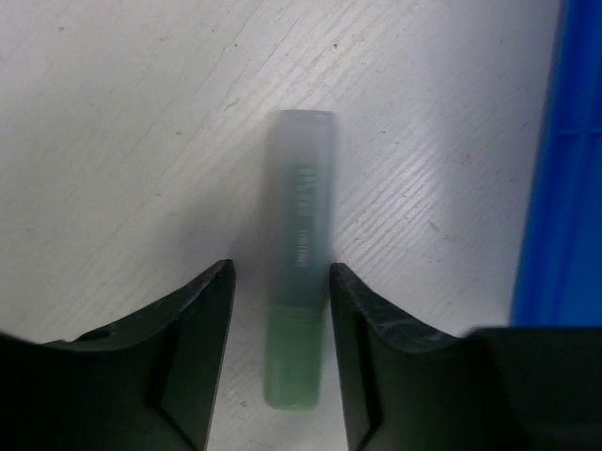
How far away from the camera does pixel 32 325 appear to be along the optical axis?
0.153m

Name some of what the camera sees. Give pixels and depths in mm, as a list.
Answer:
- pale green marker (303, 216): 146 mm
- white desk (123, 113): 137 mm

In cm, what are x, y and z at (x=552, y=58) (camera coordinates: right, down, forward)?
(9.9, -6.5, 13.9)

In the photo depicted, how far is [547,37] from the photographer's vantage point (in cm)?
13.8

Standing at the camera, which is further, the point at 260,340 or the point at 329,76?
the point at 260,340

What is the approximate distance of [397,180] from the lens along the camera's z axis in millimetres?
147

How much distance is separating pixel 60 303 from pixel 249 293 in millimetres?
78

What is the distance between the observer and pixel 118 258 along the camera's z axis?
5.85 inches

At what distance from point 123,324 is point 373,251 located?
0.100 meters

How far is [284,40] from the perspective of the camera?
0.442 ft

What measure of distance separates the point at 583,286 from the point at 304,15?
13.6cm

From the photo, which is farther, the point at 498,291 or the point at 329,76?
the point at 498,291

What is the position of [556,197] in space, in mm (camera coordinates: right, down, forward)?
(99, -12, 138)

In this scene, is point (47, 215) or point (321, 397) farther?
point (321, 397)

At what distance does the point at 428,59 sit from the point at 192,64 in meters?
0.088

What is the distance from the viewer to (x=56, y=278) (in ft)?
0.490

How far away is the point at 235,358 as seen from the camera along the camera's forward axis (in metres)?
0.159

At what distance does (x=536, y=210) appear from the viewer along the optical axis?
0.148m
